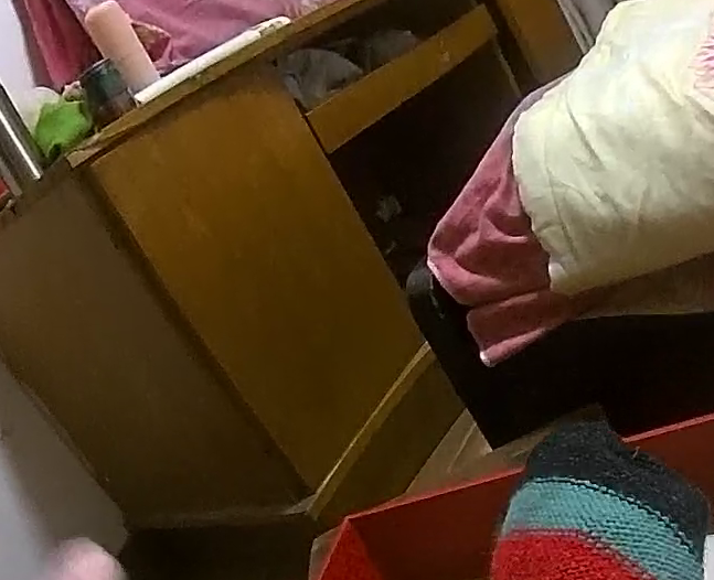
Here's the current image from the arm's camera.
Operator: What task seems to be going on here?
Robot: A striped knitted item seems to be being moved into or out of a red box.
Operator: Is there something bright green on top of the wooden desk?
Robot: Yes, a bright green item sits near the desk's left end.
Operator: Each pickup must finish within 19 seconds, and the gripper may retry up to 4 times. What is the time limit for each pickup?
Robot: 19 seconds
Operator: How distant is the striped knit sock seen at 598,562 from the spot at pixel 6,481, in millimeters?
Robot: 1220 mm
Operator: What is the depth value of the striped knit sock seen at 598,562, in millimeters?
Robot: 107 mm
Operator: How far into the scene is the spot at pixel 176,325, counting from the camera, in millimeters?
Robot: 931 mm
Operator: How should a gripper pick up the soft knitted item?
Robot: Pinch a fold of fabric gently
